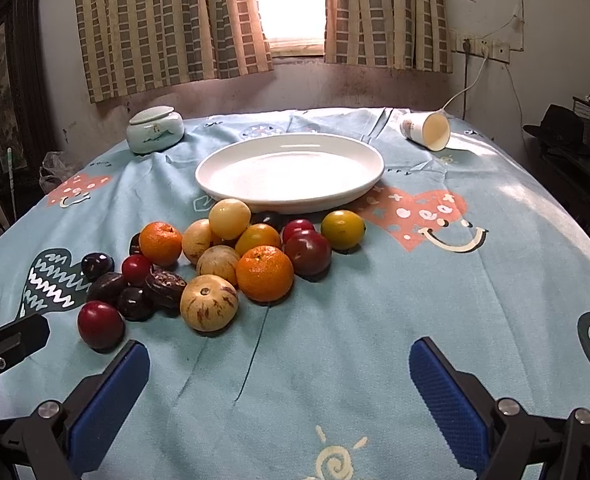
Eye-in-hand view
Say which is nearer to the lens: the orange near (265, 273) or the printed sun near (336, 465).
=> The printed sun
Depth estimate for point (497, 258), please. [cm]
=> About 26.7 centimeters
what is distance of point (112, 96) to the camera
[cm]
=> About 113.7 centimeters
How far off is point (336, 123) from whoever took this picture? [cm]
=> About 64.9 centimeters
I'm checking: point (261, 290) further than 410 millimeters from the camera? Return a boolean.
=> False
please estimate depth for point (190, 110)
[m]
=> About 1.244 meters
